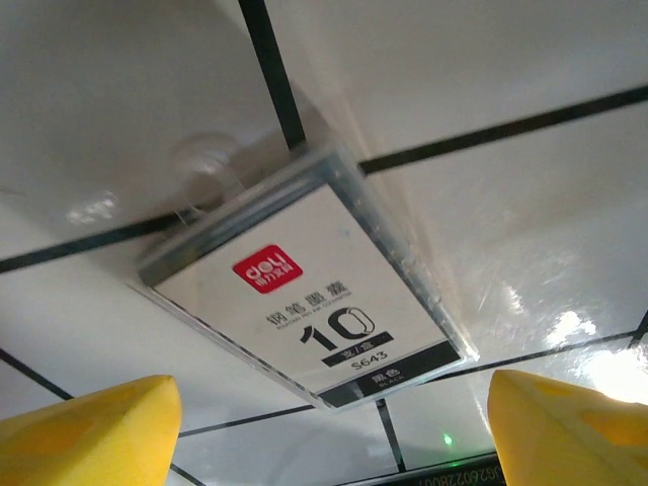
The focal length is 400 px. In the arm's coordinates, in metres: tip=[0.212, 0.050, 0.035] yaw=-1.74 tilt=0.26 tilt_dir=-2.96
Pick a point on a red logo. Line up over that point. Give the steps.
Red logo: at (268, 268)
Spot straight below the gripper: (325, 332)
Gap right in the image ≈ -0.012 m
Gap up in the image ≈ 0.026 m
Image right, in the arm's axes = (cos(yaw), sin(yaw)) = (cos(-1.74), sin(-1.74)) = (-0.168, -0.986)
Image up, in the arm's axes = (-sin(yaw), cos(yaw)) = (0.986, -0.168)
Move = gap right · image right + gap up · image up = -0.012 · (-0.168, -0.986) + 0.026 · (0.986, -0.168) = (0.028, 0.007) m
Goal = tip + move = (0.212, 0.050) + (0.028, 0.007) = (0.240, 0.057) m
Distance to move = √(0.028² + 0.007²) = 0.029 m
Lined up before moving (within 0.02 m)? 0.029 ≥ 0.02, so no
